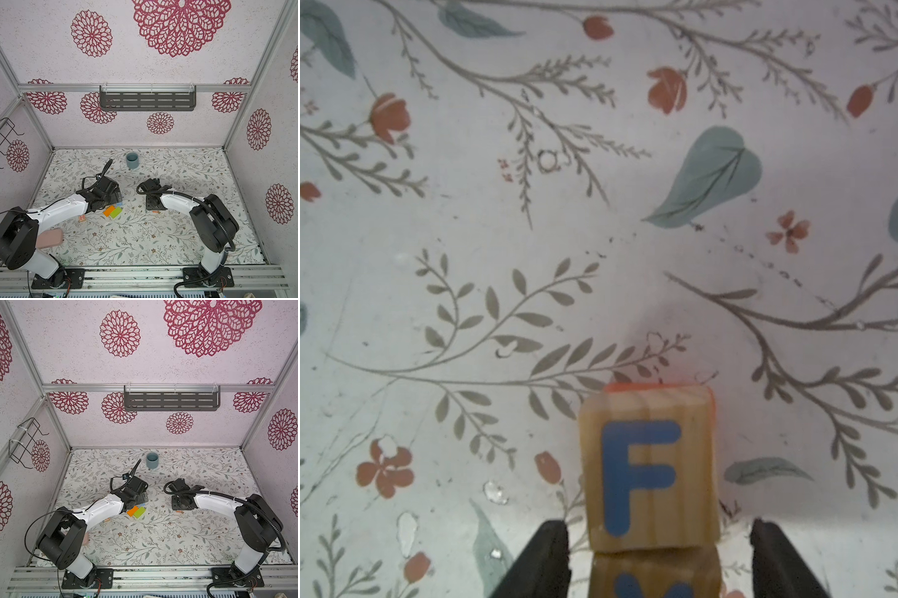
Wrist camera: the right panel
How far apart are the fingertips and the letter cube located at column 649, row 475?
18 mm.

